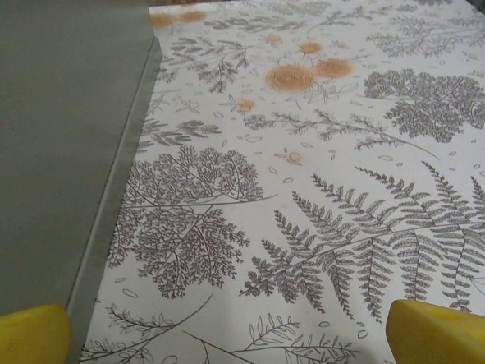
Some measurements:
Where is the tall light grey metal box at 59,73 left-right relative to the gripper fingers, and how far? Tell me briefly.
Maybe 7.1 cm left.
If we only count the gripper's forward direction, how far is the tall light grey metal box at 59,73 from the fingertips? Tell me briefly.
That'd be 7.5 cm.
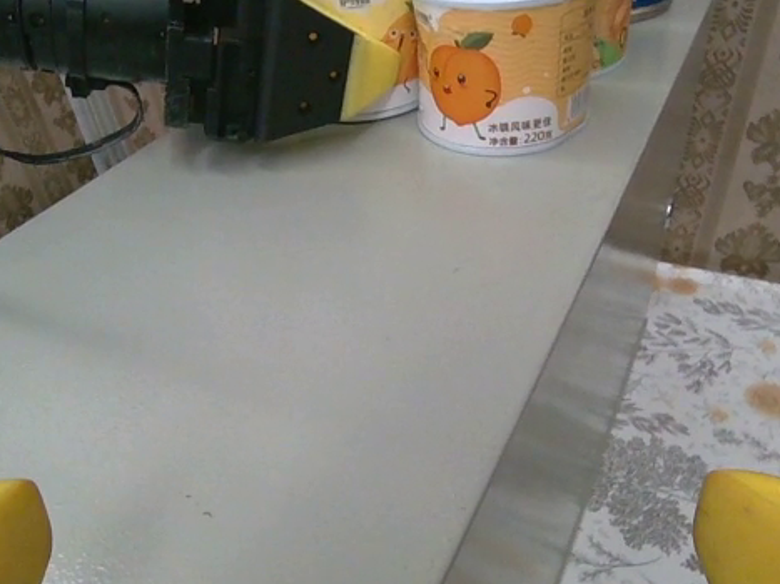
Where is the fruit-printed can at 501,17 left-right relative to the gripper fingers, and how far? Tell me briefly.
Maybe 4.9 cm right.
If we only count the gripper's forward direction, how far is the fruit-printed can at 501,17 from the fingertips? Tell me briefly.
That'd be 17.6 cm.
